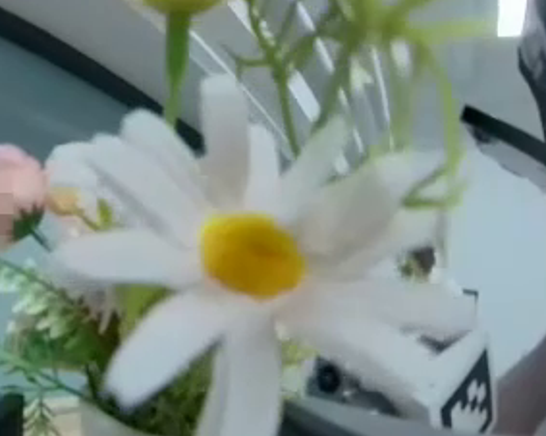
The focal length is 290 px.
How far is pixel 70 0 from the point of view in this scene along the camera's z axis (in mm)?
625

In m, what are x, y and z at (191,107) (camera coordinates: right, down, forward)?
(-0.322, -0.492, 1.230)

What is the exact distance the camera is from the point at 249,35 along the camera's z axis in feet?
3.790

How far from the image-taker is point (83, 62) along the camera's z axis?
0.845 metres

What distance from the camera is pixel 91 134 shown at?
3.017 ft

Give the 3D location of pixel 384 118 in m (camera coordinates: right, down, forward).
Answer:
(0.630, -0.538, 1.692)

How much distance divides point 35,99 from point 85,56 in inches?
10.05

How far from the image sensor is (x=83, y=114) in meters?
0.892

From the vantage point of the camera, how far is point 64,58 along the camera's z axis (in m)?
0.782

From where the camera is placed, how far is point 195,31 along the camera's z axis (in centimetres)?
107.0

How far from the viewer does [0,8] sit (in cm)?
54.5

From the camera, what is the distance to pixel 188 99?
117.2 centimetres

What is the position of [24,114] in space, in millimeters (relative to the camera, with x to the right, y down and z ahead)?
(-733, -368, 675)

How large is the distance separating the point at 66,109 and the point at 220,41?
0.680m

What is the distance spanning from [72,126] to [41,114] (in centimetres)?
12.2
